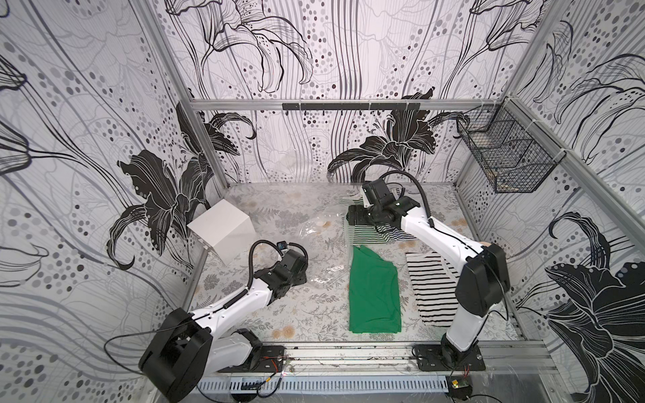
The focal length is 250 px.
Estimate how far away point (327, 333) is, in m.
0.800
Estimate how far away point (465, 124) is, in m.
1.023
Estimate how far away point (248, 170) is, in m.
1.205
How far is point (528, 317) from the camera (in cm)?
83.6
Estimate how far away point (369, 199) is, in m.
0.711
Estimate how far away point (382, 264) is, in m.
0.933
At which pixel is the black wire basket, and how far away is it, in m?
(511, 146), 0.918 m
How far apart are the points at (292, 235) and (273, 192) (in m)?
0.276
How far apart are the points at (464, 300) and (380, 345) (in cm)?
38.6
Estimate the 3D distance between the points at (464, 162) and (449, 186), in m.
0.132
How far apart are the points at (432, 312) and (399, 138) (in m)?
0.707
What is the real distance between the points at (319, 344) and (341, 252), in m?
0.335
